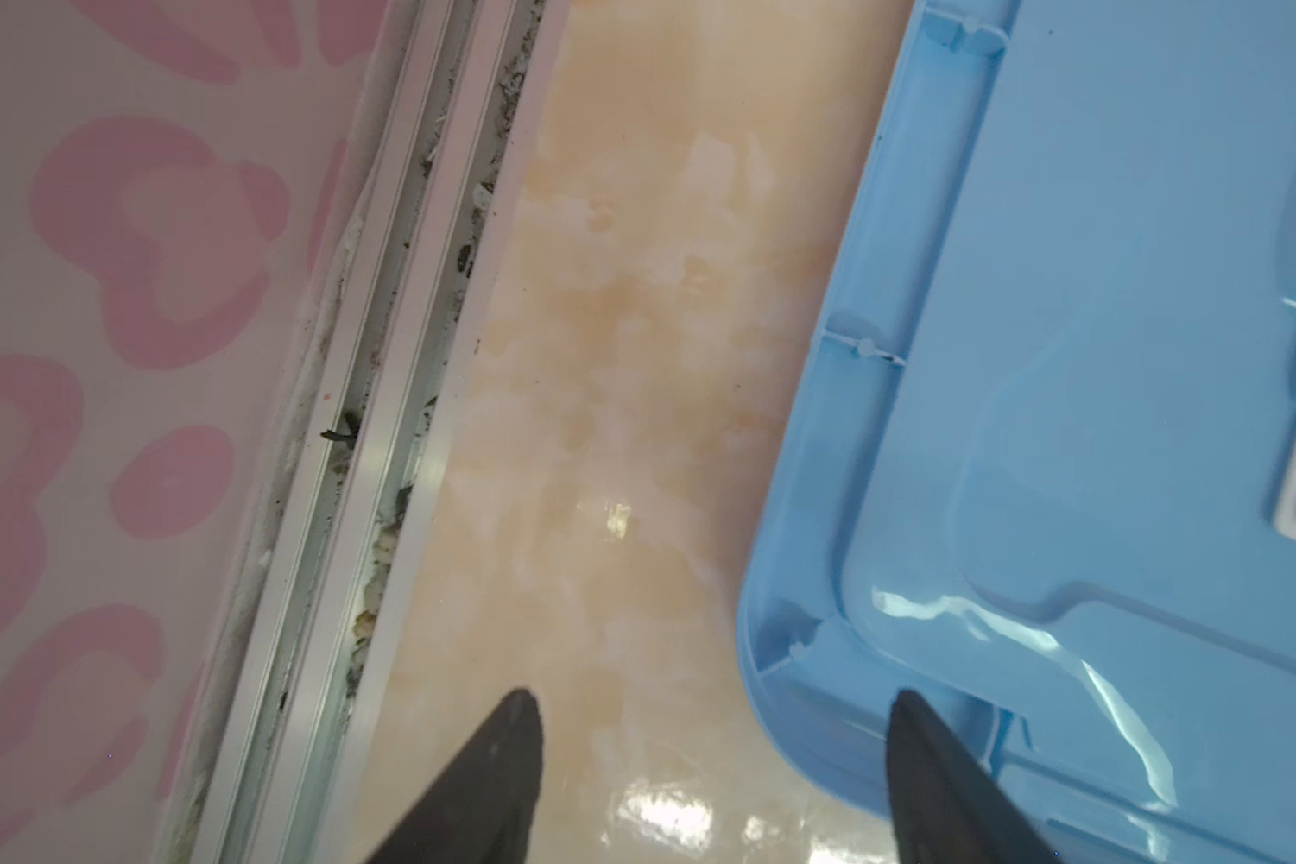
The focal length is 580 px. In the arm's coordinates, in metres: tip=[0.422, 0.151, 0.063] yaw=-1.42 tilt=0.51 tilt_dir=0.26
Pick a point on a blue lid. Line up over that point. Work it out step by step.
Blue lid: at (1199, 248)
Where the gripper would land: (714, 615)
Error right in the image ≈ 0.117 m
Error up in the image ≈ 0.085 m
Image right, in the arm's axes = (cos(yaw), sin(yaw)) = (cos(-1.42), sin(-1.42)) = (0.150, -0.989)
Image up, in the arm's axes = (-sin(yaw), cos(yaw)) = (0.989, 0.150)
Move = error right × image right + error up × image up = 0.117 × (0.150, -0.989) + 0.085 × (0.989, 0.150) = (0.102, -0.103) m
Target = tip + move = (0.422, 0.151) + (0.102, -0.103) = (0.524, 0.048) m
Length of the move = √(0.102² + (-0.103)²) = 0.145 m
Lined up already (within 0.02 m)? 0.145 ≥ 0.02, so no
